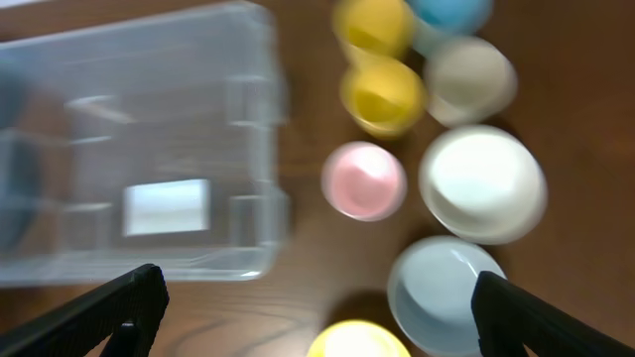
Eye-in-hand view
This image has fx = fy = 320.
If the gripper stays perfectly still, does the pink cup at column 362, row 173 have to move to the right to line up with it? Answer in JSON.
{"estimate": false}
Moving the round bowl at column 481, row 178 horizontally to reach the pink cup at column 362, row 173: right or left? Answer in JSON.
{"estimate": "left"}
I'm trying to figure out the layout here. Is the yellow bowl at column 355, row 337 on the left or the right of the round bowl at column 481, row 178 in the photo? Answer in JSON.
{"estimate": "left"}
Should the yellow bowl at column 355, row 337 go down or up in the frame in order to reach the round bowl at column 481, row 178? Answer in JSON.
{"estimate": "up"}
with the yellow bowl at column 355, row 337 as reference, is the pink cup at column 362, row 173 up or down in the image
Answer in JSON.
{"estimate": "up"}
